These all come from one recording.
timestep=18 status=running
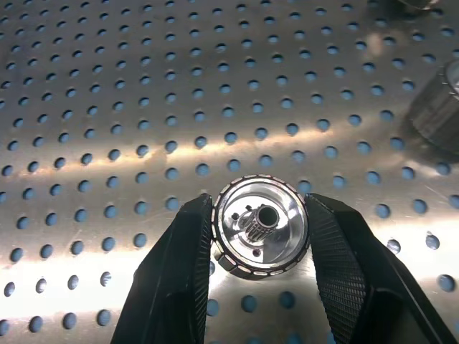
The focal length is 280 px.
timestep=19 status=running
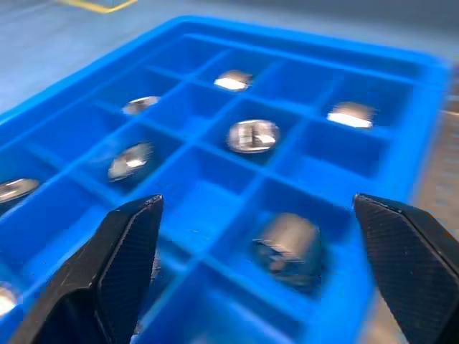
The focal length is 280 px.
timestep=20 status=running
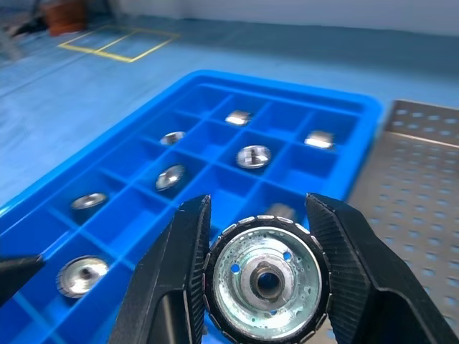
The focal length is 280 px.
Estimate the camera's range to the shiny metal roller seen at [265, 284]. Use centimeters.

In camera coordinates, the shiny metal roller seen at [265, 284] has a depth of 7.5 centimeters.

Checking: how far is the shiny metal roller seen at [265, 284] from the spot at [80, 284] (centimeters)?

As the crow flies, the shiny metal roller seen at [265, 284] to the spot at [80, 284] is 19.2 centimeters.

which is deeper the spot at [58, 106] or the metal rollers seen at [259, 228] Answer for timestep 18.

Between the metal rollers seen at [259, 228] and the spot at [58, 106], the one that lies farther from the camera is the spot at [58, 106].

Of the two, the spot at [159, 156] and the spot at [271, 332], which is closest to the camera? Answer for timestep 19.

Weighing the spot at [159, 156] against the spot at [271, 332] for camera distance, the nearer is the spot at [271, 332].

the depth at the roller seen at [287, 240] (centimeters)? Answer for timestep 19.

The range from the camera to the roller seen at [287, 240] is 13.9 centimeters.

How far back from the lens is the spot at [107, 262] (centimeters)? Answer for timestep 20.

The distance between the lens and the spot at [107, 262] is 23.5 centimeters.

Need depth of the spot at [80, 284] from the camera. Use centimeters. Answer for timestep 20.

The spot at [80, 284] lies at roughly 21.4 centimeters from the camera.

